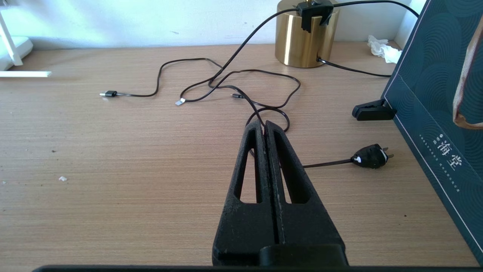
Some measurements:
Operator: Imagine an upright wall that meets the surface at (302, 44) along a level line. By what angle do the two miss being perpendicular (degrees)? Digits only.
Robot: 90
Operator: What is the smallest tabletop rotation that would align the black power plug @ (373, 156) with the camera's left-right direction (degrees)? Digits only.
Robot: 16
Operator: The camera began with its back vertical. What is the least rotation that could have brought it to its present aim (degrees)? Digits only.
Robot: 47
